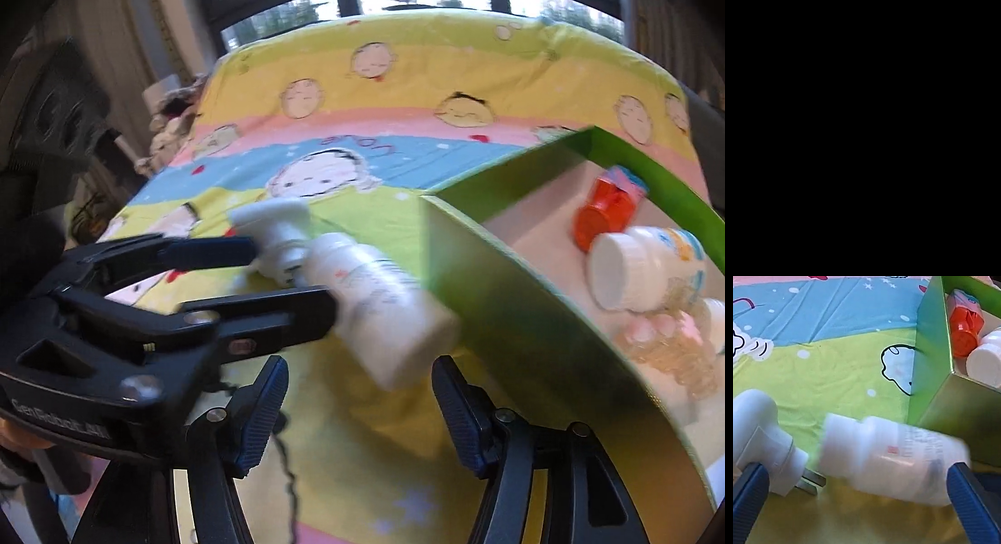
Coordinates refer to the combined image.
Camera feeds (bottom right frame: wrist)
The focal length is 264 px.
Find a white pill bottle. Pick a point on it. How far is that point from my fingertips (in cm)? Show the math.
Where the fingertips would meet: pixel (860, 465), depth ≈ 13.1 cm
White pill bottle: pixel (890, 461), depth ≈ 13.9 cm
Forward = object depth − fingertip depth = 13.9 − 13.1 = 0.8 cm
Right of the fingertips ≈ 1.6 cm
Down from the fingertips ≈ 0.0 cm
Straight-line distance = √(forward² + right² + down²) = √(0.8² + 1.6² + 0.0²) = 1.8 cm
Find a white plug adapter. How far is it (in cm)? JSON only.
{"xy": [749, 444], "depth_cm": 11.3}
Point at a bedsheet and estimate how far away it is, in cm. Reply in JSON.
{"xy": [775, 322], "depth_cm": 24.0}
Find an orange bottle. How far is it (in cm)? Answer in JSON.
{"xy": [963, 328], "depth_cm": 24.0}
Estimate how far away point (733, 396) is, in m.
0.174
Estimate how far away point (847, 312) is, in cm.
28.0
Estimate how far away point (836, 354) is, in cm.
23.1
